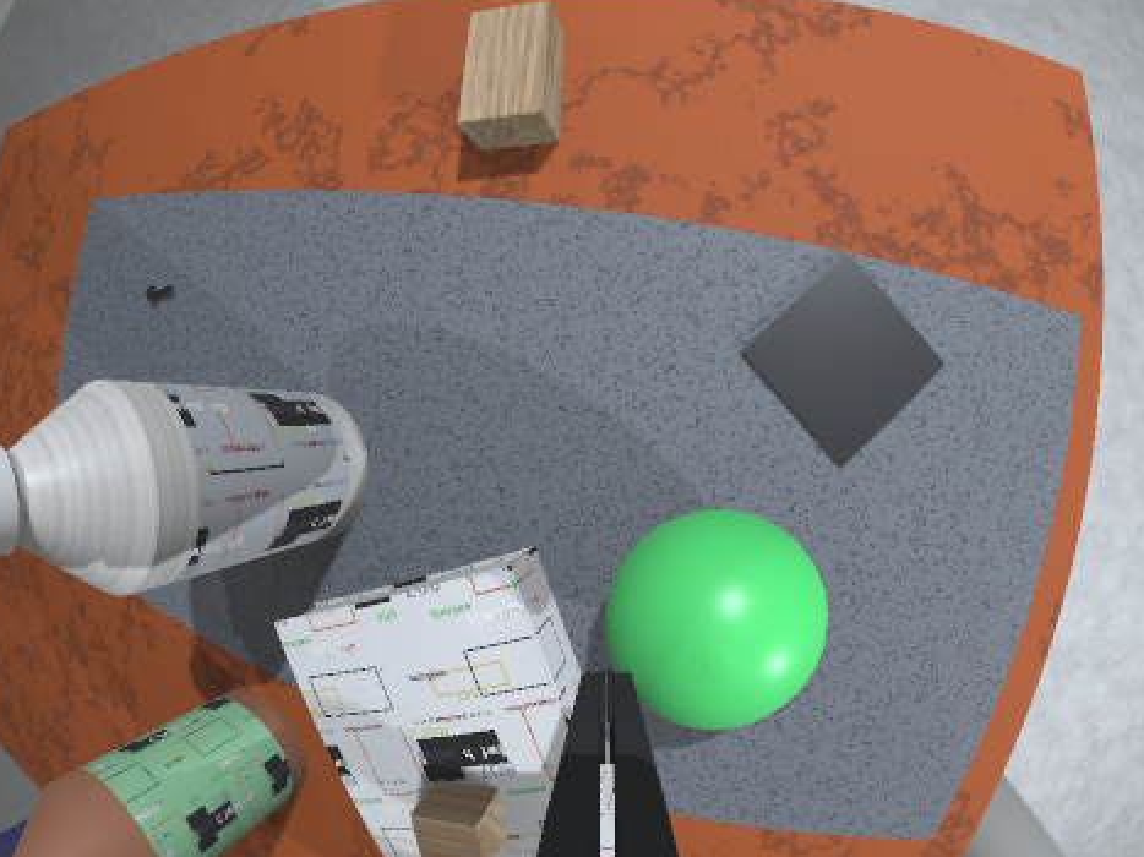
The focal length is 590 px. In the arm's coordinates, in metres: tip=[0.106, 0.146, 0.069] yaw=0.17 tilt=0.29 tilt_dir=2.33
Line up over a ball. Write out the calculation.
Ball: at (716, 618)
Spot straight below the gripper: (618, 661)
Offset right in the image ≈ 0.029 m
Offset up in the image ≈ 0.019 m
Image right, in the arm's axes = (cos(yaw), sin(yaw)) = (cos(0.17), sin(0.17)) = (0.986, 0.169)
Image up, in the arm's axes = (-sin(yaw), cos(yaw)) = (-0.169, 0.986)
Move = offset right × image right + offset up × image up = 0.029 × (0.986, 0.169) + 0.019 × (-0.169, 0.986) = (0.025, 0.024) m
Target = tip + move = (0.106, 0.146) + (0.025, 0.024) = (0.131, 0.170) m
Distance to move = √(0.025² + 0.024²) = 0.035 m
Lined up already (within 0.02 m)? 0.035 ≥ 0.02, so no
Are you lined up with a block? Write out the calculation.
Block: at (513, 77)
Spot straight below the gripper: (618, 661)
Offset right in the image ≈ -0.043 m
Offset up in the image ≈ 0.208 m
Image right, in the arm's axes = (cos(yaw), sin(yaw)) = (cos(0.17), sin(0.17)) = (0.986, 0.169)
Image up, in the arm's axes = (-sin(yaw), cos(yaw)) = (-0.169, 0.986)
Move = offset right × image right + offset up × image up = -0.043 × (0.986, 0.169) + 0.208 × (-0.169, 0.986) = (-0.078, 0.198) m
Target = tip + move = (0.106, 0.146) + (-0.078, 0.198) = (0.028, 0.344) m
Distance to move = √((-0.078)² + 0.198²) = 0.213 m
Lined up (within 0.02 m)? 0.213 ≥ 0.02, so no
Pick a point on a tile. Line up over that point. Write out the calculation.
Tile: at (843, 358)
Spot straight below the gripper: (618, 661)
Offset right in the image ≈ 0.079 m
Offset up in the image ≈ 0.094 m
Image right, in the arm's axes = (cos(yaw), sin(yaw)) = (cos(0.17), sin(0.17)) = (0.986, 0.169)
Image up, in the arm's axes = (-sin(yaw), cos(yaw)) = (-0.169, 0.986)
Move = offset right × image right + offset up × image up = 0.079 × (0.986, 0.169) + 0.094 × (-0.169, 0.986) = (0.062, 0.106) m
Target = tip + move = (0.106, 0.146) + (0.062, 0.106) = (0.168, 0.252) m
Distance to move = √(0.062² + 0.106²) = 0.123 m
Lined up already (within 0.02 m)? 0.123 ≥ 0.02, so no
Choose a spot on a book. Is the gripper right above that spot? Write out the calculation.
Book: at (449, 718)
Spot straight below the gripper: (618, 661)
Offset right in the image ≈ -0.070 m
Offset up in the image ≈ -0.043 m
Image right, in the arm's axes = (cos(yaw), sin(yaw)) = (cos(0.17), sin(0.17)) = (0.986, 0.169)
Image up, in the arm's axes = (-sin(yaw), cos(yaw)) = (-0.169, 0.986)
Move = offset right × image right + offset up × image up = -0.070 × (0.986, 0.169) + (-0.043) × (-0.169, 0.986) = (-0.062, -0.054) m
Target = tip + move = (0.106, 0.146) + (-0.062, -0.054) = (0.044, 0.092) m
Distance to move = √((-0.062)² + (-0.054)²) = 0.082 m
Lined up (within 0.02 m)? 0.082 ≥ 0.02, so no
